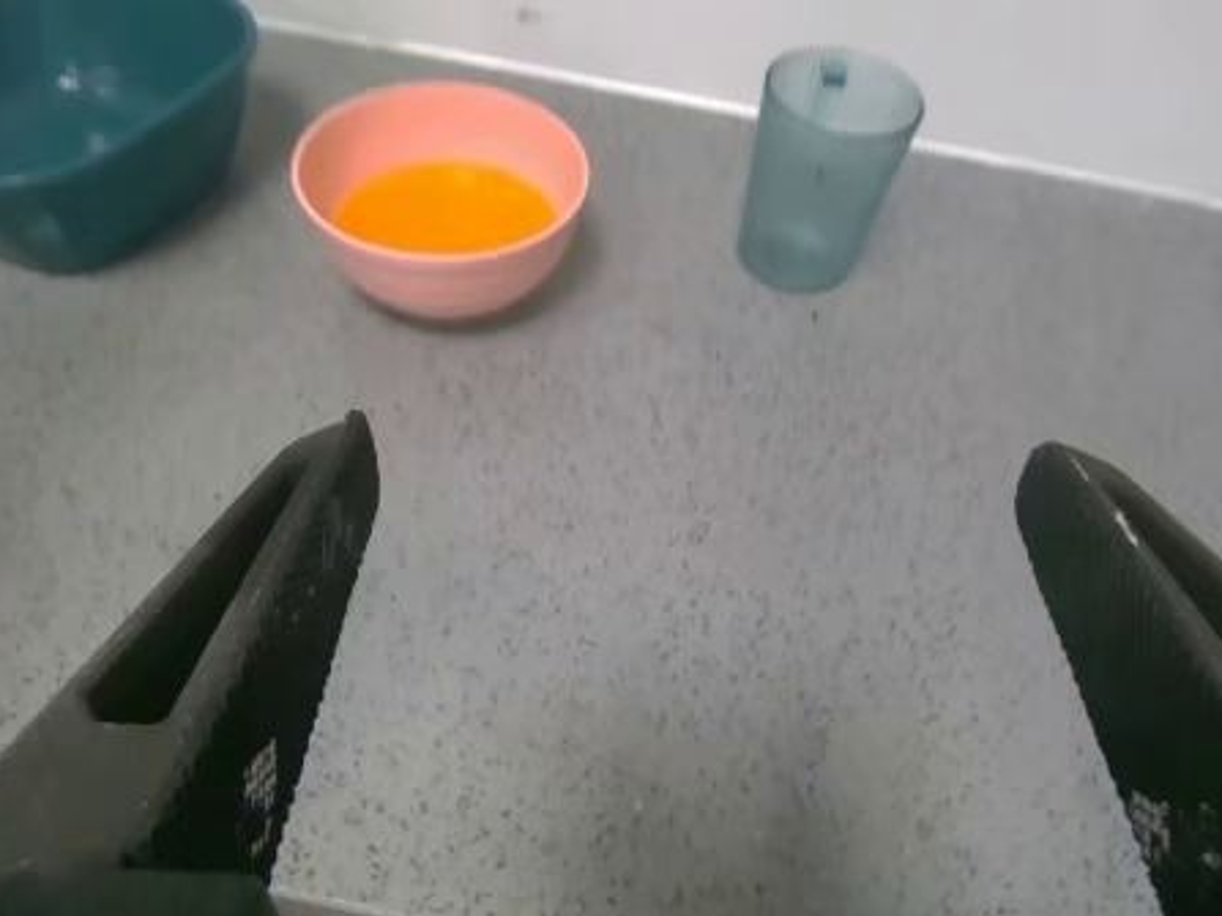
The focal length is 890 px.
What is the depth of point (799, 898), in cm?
32.7
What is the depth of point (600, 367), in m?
0.477
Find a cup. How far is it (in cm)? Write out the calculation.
Location: (824, 170)
Edges: (753, 159), (890, 182)
Span in the image = √((890 − 753)² + (182 − 159)²) = 139 px
Actual span ≈ 7.3 cm
Depth = focal length × actual span / span in the image = 890 × 7.3 / 139 = 46.7 cm
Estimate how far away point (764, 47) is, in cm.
60.0
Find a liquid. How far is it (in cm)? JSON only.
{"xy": [438, 203], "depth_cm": 50.5}
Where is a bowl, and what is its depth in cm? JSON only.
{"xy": [362, 252], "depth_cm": 41.4}
